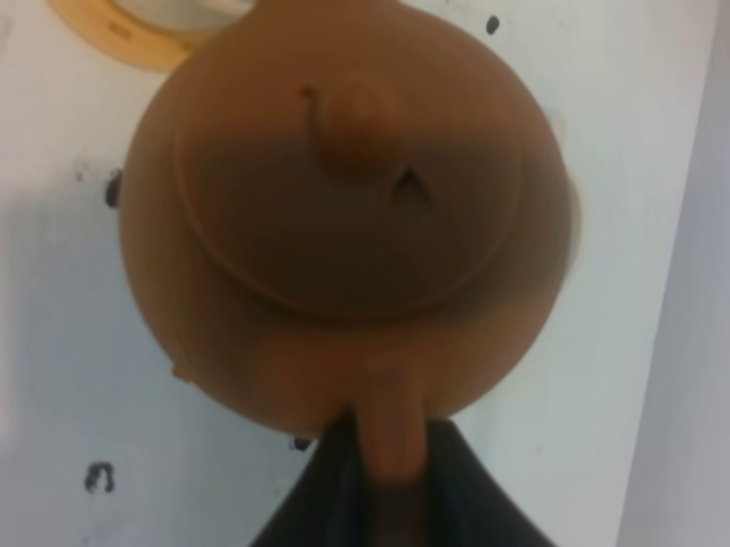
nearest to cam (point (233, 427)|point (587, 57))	point (233, 427)
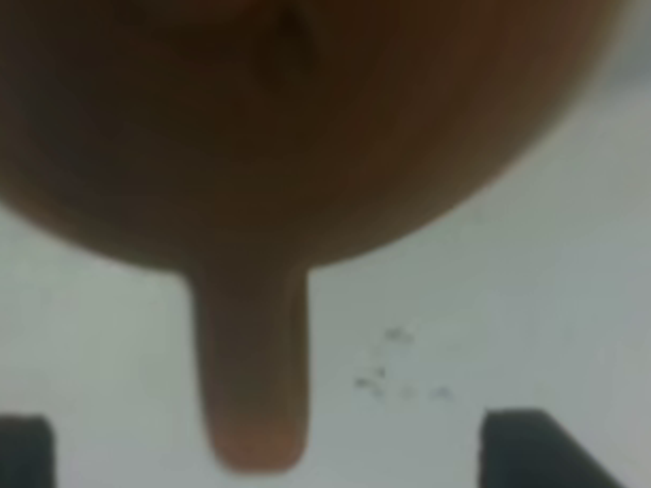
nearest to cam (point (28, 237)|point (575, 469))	point (575, 469)
